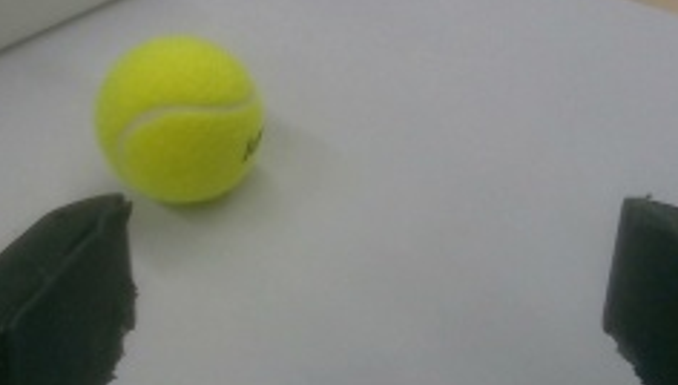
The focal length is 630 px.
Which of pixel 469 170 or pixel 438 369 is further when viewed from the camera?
pixel 469 170

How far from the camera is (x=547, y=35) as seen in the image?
0.37 m

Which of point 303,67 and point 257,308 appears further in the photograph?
point 303,67

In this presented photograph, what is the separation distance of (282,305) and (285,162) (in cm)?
8.0

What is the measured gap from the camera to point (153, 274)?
0.786 ft

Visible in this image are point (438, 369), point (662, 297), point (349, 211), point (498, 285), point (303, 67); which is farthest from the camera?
point (303, 67)

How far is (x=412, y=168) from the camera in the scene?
286 mm

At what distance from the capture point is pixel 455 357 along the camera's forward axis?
0.22 metres

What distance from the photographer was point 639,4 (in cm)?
40.1

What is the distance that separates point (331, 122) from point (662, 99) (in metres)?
0.17

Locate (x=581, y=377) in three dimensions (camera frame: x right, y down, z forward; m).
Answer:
(0.080, 0.062, 0.211)

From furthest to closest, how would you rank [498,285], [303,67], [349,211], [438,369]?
[303,67] > [349,211] > [498,285] > [438,369]

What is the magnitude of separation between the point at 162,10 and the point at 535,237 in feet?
0.88

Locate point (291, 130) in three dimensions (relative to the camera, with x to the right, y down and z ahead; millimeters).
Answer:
(-23, -30, 305)

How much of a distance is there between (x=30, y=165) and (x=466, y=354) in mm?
210

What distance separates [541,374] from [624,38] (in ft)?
0.79

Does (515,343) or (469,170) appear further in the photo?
(469,170)

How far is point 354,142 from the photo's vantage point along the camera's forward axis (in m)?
0.30

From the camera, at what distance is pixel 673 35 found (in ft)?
1.22

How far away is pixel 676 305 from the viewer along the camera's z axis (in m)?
0.09

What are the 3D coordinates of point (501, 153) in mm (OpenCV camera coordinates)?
(75, -18, 293)

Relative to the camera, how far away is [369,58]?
0.35m

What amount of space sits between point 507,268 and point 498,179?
51 millimetres
